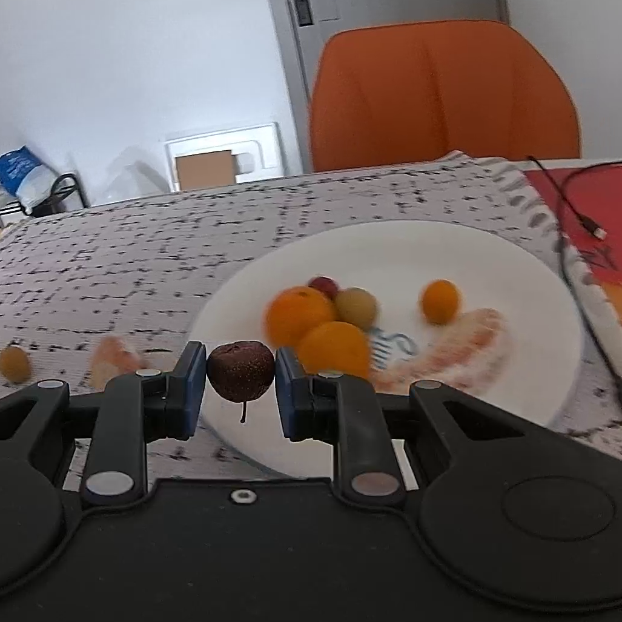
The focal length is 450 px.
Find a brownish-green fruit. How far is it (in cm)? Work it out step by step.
Location: (357, 306)
Endpoints: (335, 297), (377, 316)
Apparent size = √((377 − 335)² + (316 − 297)²) = 46 px
Real size ≈ 2.6 cm
Distance from the camera = focal length × real size / apparent size = 450 × 2.6 / 46 = 25.4 cm
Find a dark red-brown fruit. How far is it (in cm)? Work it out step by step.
Location: (238, 369)
Endpoints: (241, 341), (241, 402)
Apparent size = 402 − 341 = 61 px
Real size ≈ 1.8 cm
Distance from the camera = focal length × real size / apparent size = 450 × 1.8 / 61 = 13.3 cm
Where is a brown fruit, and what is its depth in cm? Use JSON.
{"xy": [13, 360], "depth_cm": 28.4}
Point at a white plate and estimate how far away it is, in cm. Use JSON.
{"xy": [390, 259], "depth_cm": 28.5}
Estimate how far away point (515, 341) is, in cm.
20.2
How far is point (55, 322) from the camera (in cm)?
33.7
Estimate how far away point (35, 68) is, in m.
1.753
